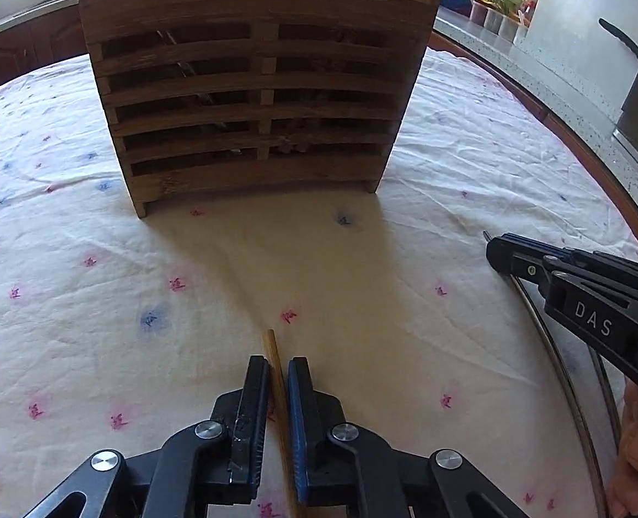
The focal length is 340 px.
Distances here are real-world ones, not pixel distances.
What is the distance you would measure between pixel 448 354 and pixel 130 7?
0.19m

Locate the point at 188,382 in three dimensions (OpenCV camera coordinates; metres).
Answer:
(-0.049, 0.046, 0.114)

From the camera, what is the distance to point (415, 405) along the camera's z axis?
4.96 inches

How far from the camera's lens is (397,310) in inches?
6.02

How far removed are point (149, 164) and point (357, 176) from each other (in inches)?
4.49

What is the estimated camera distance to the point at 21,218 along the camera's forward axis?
14.4cm

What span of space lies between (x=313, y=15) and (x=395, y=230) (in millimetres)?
119

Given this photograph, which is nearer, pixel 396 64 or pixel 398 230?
pixel 396 64

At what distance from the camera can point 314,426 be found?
0.08m

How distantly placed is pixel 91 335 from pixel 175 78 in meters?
0.11

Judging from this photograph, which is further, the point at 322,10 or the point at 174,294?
the point at 174,294

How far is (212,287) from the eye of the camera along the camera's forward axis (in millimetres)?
142

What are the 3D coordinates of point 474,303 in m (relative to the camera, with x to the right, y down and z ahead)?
(0.083, 0.022, 0.165)

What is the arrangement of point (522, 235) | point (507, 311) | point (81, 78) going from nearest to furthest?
point (507, 311) < point (522, 235) < point (81, 78)

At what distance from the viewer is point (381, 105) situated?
0.16 meters

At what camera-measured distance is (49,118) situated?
0.703 ft

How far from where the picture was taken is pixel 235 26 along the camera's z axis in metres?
0.10

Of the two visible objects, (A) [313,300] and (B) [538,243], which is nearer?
(A) [313,300]

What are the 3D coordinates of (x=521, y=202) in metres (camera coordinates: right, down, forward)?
(0.165, -0.047, 0.237)

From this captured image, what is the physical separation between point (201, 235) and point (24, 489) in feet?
0.47

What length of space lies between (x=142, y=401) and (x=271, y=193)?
0.412ft

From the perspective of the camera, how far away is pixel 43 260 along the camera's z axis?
0.13 m

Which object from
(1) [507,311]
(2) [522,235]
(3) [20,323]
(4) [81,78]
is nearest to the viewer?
(3) [20,323]
